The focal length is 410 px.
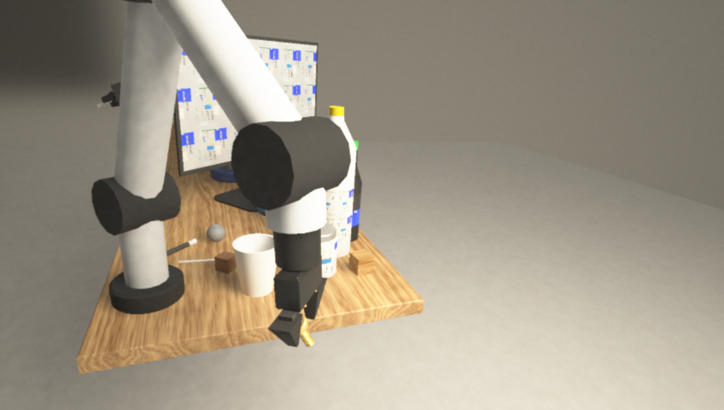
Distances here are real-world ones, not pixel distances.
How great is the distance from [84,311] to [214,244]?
1.355 m

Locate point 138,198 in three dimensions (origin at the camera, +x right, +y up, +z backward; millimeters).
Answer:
(-326, 9, -595)

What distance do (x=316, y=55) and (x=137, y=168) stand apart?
832 millimetres

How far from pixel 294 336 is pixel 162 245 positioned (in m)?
0.339

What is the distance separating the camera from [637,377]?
65.49 inches

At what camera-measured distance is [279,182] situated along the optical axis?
1.256ft

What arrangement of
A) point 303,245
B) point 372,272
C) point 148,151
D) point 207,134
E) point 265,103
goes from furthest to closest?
point 207,134, point 372,272, point 148,151, point 303,245, point 265,103

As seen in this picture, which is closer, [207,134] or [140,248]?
[140,248]

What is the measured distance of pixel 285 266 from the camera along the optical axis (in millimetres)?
441

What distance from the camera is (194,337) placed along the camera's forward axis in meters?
0.604

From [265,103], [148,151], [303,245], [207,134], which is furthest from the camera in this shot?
[207,134]

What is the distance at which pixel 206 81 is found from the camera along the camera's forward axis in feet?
1.411

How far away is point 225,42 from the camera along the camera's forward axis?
16.50 inches

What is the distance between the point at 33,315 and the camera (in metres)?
1.763

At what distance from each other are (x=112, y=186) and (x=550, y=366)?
5.675 ft

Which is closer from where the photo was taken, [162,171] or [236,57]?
[236,57]

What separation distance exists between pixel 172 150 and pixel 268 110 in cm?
141.8

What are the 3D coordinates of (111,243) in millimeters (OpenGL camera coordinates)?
(-1495, -232, -2430)

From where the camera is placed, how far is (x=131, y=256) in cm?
63.2

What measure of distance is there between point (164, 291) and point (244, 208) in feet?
1.486

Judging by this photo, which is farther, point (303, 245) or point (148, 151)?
point (148, 151)

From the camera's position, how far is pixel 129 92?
516 mm

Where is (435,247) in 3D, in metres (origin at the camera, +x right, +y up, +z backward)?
(0.490, -0.280, -2.701)
